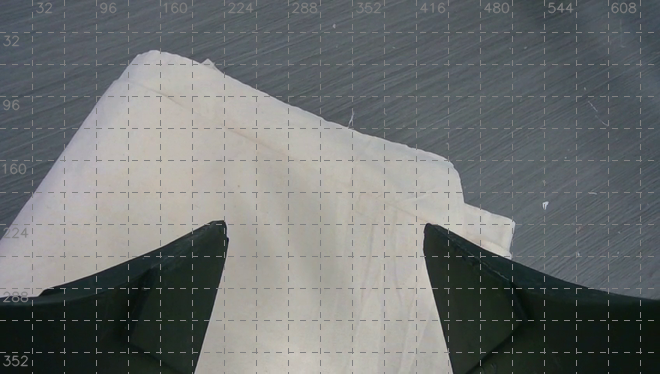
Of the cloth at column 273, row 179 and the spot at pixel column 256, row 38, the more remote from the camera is the spot at pixel column 256, row 38.
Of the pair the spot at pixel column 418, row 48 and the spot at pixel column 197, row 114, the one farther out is the spot at pixel column 418, row 48.
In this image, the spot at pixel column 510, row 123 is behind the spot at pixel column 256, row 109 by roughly 117 millimeters.
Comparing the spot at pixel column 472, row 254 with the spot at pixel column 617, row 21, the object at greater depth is the spot at pixel column 617, row 21.
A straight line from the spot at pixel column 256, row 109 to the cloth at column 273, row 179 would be 62 millimeters long.
